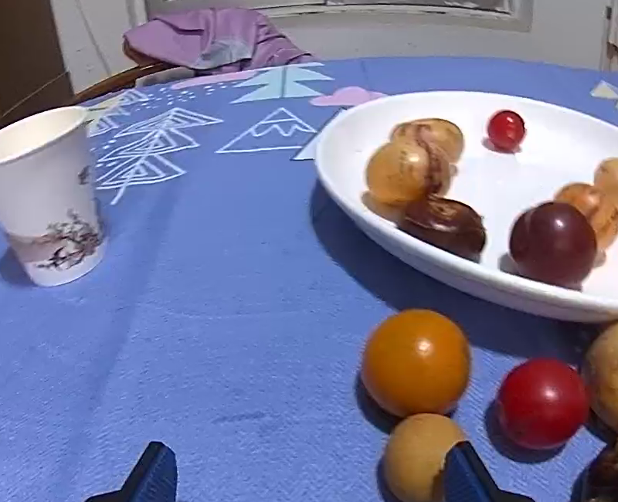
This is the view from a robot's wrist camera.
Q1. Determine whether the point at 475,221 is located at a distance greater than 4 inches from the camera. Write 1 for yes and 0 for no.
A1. 1

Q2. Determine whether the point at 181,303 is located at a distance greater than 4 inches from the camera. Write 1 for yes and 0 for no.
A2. 1

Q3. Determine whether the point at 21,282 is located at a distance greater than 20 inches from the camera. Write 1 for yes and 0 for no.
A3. 0

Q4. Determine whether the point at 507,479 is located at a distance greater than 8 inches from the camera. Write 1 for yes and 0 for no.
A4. 0

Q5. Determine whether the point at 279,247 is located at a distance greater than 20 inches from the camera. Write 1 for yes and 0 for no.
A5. 0

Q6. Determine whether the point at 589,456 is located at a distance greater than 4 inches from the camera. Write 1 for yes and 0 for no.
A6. 1

